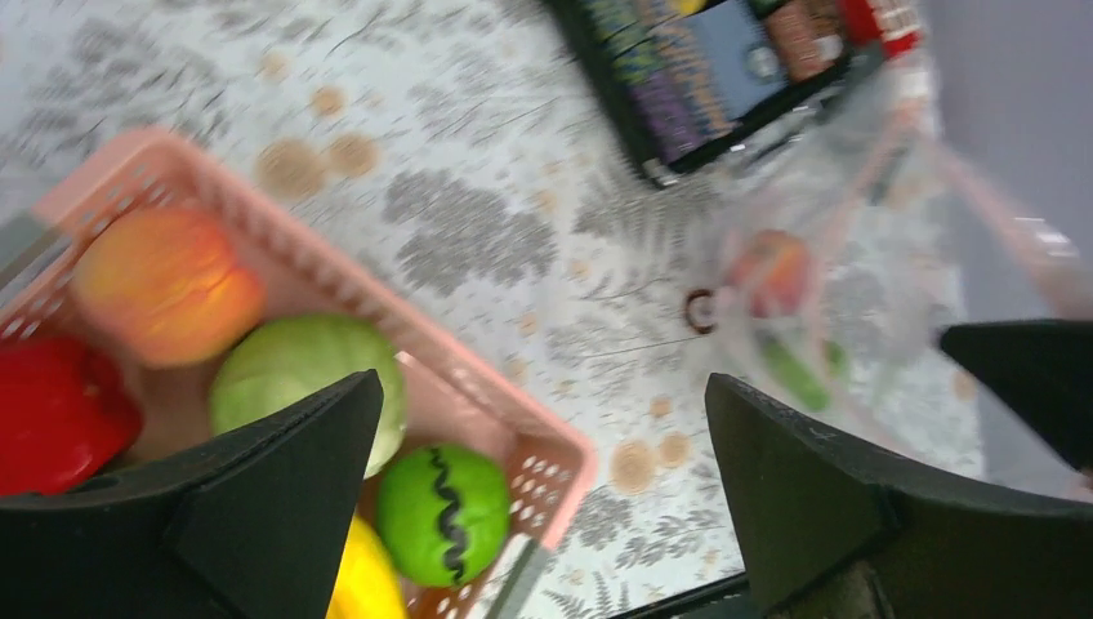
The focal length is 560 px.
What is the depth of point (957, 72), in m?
0.678
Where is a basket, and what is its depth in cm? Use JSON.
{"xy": [150, 170], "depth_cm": 26.4}
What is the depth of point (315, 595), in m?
0.109
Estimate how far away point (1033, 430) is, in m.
0.246
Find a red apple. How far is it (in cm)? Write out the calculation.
Location: (772, 265)
Opposite edges: (751, 314), (790, 235)
Span in pixels = √((790 - 751)² + (314 - 235)²) = 88 px
Real span ≈ 7.3 cm
Distance from the camera = focal length × real span / span in pixels = 560 × 7.3 / 88 = 46.5 cm
